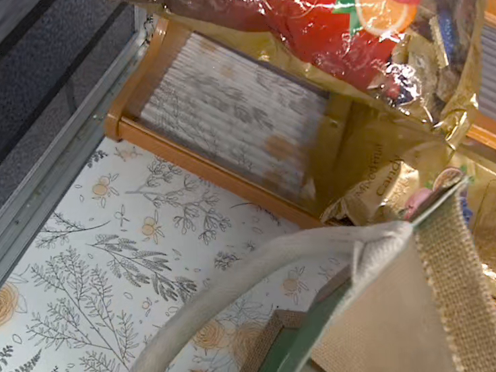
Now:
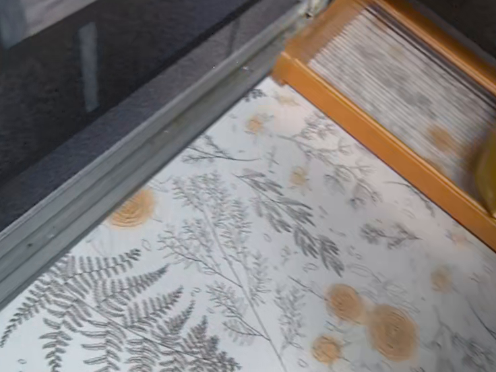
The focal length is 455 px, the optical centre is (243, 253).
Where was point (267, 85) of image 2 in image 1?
[107, 144]
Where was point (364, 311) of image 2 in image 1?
[225, 335]
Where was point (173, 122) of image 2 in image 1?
[28, 201]
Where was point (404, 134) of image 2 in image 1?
[243, 154]
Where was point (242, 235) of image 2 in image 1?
[105, 300]
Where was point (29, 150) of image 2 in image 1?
out of view
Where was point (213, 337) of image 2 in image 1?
out of view
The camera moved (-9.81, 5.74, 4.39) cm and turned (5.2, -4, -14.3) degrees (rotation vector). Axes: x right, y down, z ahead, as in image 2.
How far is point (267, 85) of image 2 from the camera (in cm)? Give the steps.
Match in image 1: (107, 144)
Lens distortion: small, but non-square pixels can throw off triangulation
Estimated depth ≈ 41.2 cm
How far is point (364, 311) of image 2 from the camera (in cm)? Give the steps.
Match in image 1: (225, 335)
Lens distortion: small, but non-square pixels can throw off triangulation
Estimated depth ≈ 33.9 cm
